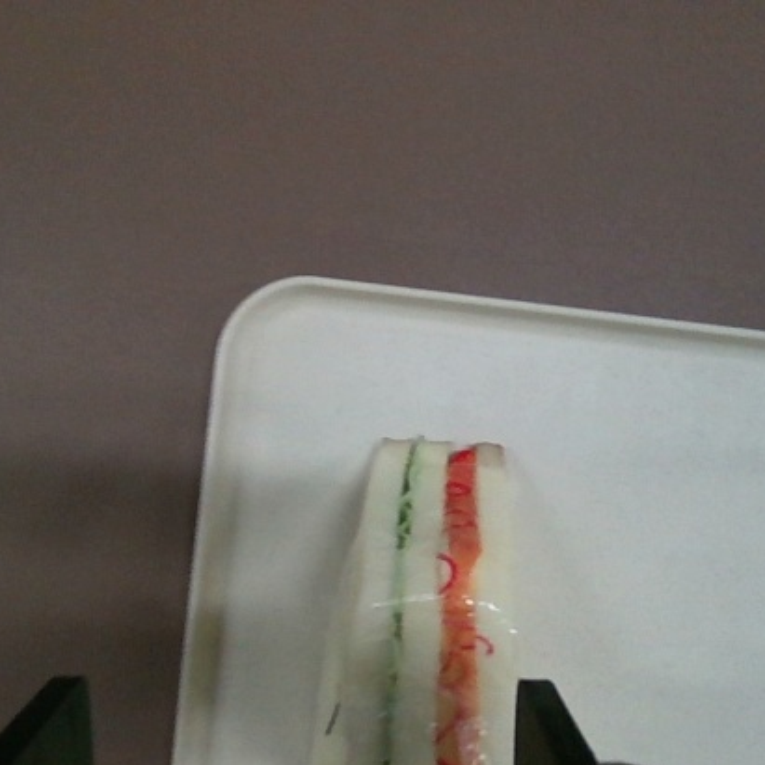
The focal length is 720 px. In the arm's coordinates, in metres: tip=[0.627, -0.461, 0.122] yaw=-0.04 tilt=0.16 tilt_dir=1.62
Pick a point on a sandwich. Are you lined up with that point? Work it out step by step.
Sandwich: at (430, 654)
Where the gripper would land: (334, 586)
Error right in the image ≈ 0.031 m
Error up in the image ≈ -0.005 m
Image right, in the arm's axes = (cos(yaw), sin(yaw)) = (cos(-0.04), sin(-0.04)) = (0.999, -0.040)
Image up, in the arm's axes = (-sin(yaw), cos(yaw)) = (0.040, 0.999)
Move = error right × image right + error up × image up = 0.031 × (0.999, -0.040) + (-0.005) × (0.040, 0.999) = (0.031, -0.006) m
Goal = tip + move = (0.627, -0.461) + (0.031, -0.006) = (0.658, -0.467) m
Distance to move = √(0.031² + (-0.006)²) = 0.032 m
Lined up (within 0.02 m)? 0.032 ≥ 0.02, so no
